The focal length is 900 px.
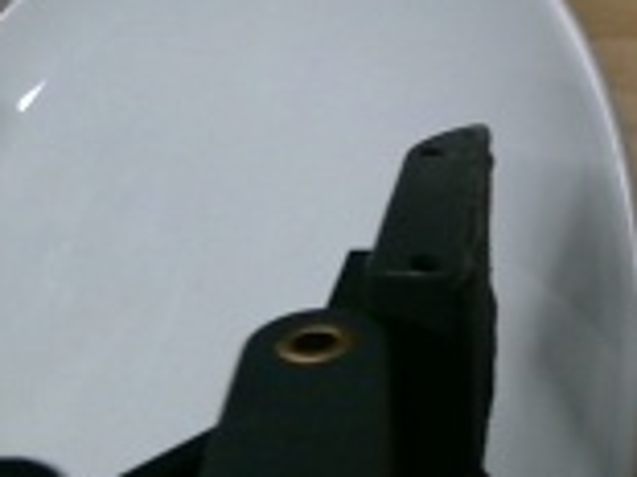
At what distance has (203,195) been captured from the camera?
217mm

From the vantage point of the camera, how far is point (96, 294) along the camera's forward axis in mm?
227

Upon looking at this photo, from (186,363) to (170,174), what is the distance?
1.91 inches

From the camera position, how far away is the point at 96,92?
0.241 meters

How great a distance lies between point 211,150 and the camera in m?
0.218

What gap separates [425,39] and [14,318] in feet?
0.417

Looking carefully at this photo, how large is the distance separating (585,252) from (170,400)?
11.4cm

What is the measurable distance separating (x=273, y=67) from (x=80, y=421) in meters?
0.088

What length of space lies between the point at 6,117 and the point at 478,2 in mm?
144

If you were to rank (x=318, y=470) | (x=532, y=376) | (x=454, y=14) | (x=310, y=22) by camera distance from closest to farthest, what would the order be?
(x=318, y=470) < (x=532, y=376) < (x=454, y=14) < (x=310, y=22)

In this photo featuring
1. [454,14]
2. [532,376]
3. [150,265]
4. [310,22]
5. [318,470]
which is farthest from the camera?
[150,265]

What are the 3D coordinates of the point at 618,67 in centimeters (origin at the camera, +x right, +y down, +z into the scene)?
(5.8, -3.3, 16.7)

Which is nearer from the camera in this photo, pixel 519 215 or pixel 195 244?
pixel 519 215

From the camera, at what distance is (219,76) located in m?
0.218

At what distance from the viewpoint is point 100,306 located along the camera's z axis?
225mm

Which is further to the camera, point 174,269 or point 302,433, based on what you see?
point 174,269

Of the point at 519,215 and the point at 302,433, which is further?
the point at 519,215

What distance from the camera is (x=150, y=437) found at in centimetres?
19.8

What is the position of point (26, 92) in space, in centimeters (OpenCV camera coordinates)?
(-7.3, -3.8, 25.1)

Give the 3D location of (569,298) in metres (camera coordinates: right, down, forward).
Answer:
(0.033, 0.008, 0.114)

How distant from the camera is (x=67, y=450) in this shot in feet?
0.693

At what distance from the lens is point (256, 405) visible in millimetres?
68

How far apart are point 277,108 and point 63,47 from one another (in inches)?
2.78
